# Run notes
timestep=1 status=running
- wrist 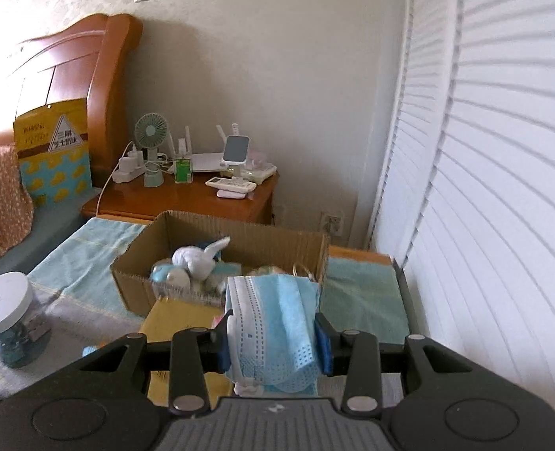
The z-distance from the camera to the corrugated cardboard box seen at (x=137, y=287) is 27.8 cm.
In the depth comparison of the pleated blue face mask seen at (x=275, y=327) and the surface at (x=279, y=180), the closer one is the pleated blue face mask seen at (x=275, y=327).
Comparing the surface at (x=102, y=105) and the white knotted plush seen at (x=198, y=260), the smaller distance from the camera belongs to the white knotted plush seen at (x=198, y=260).
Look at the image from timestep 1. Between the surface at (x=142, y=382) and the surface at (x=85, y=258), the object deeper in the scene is the surface at (x=85, y=258).
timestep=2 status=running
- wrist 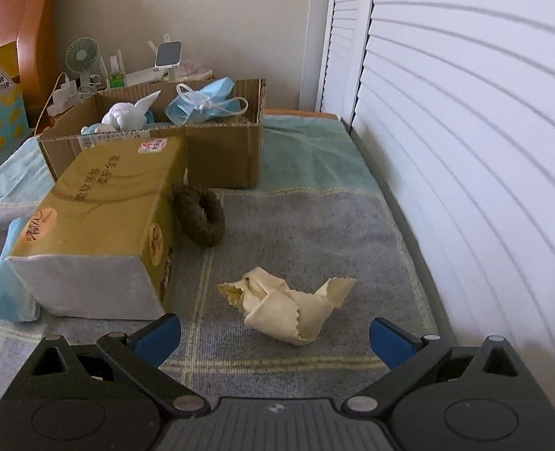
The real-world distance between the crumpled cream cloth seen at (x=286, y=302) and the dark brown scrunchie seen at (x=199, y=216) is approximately 9.2 cm.
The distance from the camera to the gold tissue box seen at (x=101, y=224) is 13.7 cm.
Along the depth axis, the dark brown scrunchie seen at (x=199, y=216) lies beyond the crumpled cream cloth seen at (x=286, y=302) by 5.8 cm.
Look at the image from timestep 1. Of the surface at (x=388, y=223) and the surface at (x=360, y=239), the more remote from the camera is the surface at (x=360, y=239).
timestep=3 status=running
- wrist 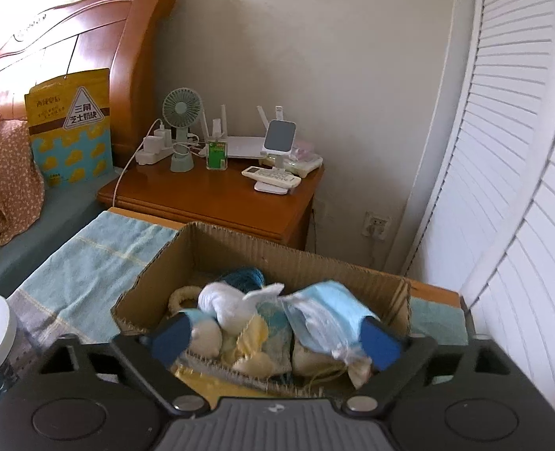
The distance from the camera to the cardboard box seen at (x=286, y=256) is 28.1 cm.
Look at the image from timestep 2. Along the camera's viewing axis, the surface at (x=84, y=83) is 60.9 cm out.
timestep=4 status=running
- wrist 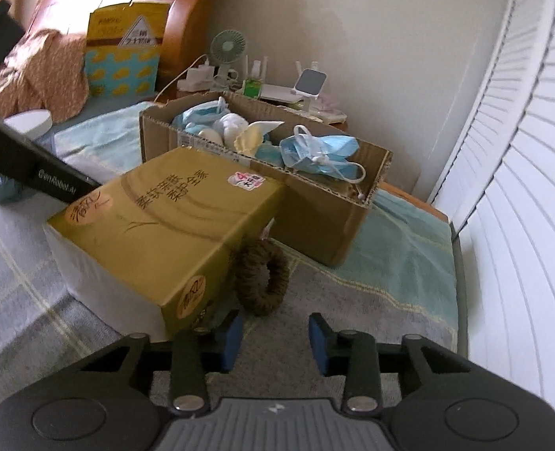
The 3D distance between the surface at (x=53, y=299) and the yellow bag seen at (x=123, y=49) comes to 83.9 cm.
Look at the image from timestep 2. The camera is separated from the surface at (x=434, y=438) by 3.7 cm.
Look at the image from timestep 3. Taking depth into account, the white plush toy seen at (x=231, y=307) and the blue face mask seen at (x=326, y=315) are 7.1 cm apart.
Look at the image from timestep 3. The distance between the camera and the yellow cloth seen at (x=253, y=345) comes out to 19.7 cm.
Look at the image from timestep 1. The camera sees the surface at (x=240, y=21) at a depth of 76.3 cm.
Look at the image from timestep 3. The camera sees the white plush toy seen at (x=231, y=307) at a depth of 21.5 cm.
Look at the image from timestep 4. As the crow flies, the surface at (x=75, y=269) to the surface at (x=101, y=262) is 3.2 cm.
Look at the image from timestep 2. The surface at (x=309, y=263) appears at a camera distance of 19.3 cm.
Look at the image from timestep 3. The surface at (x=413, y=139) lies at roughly 73.8 cm from the camera.
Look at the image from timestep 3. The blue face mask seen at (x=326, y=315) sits 20.6 cm from the camera.
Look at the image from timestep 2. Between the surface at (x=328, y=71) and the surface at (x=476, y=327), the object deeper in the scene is the surface at (x=328, y=71).
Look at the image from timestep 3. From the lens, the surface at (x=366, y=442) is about 4.3 cm away.
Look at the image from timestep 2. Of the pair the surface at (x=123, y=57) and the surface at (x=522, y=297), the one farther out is the surface at (x=123, y=57).
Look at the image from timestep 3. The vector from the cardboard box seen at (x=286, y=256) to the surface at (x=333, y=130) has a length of 61.9 cm.
